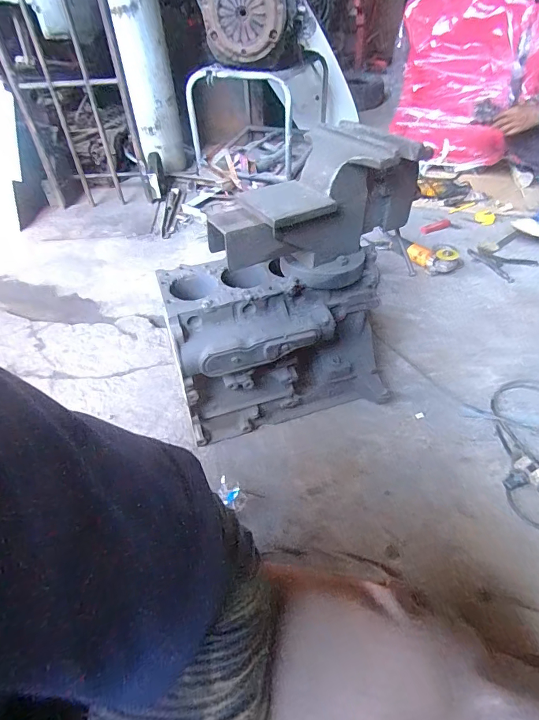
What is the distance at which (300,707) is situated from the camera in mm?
252

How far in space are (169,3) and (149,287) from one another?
137.3 centimetres

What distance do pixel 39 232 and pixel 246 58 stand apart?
3.701 feet

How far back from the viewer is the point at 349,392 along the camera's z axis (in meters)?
0.997

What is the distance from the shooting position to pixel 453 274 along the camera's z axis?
4.613 feet

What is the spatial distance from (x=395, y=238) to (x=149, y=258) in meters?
0.949

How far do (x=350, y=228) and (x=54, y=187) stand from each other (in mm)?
1817

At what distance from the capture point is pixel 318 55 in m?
2.026

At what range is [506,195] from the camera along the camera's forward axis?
1.985m

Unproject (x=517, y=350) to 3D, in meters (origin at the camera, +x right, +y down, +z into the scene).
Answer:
(0.670, -0.028, 1.125)

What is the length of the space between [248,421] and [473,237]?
1.218 metres

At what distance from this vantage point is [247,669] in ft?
0.765

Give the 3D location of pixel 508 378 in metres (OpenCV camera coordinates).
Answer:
(0.599, 0.043, 1.049)

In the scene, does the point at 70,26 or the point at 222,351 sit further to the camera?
the point at 70,26

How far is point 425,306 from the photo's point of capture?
1.290 meters

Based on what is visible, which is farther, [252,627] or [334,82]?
[334,82]

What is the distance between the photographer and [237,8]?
1.430 m

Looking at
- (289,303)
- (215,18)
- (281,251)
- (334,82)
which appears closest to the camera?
(281,251)

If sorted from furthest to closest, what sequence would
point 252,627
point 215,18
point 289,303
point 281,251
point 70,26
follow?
point 70,26, point 215,18, point 289,303, point 281,251, point 252,627

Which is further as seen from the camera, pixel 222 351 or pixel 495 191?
pixel 495 191

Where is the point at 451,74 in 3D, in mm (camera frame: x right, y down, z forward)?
(909, -1426, 2000)

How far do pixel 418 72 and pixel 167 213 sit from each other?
58.80 inches

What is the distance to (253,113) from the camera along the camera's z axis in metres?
2.404
